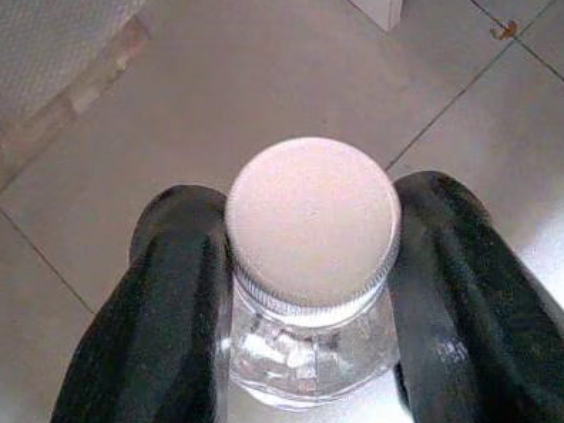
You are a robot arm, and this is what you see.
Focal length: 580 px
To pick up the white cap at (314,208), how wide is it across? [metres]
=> About 0.025 m
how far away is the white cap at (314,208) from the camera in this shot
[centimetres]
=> About 8.8 cm
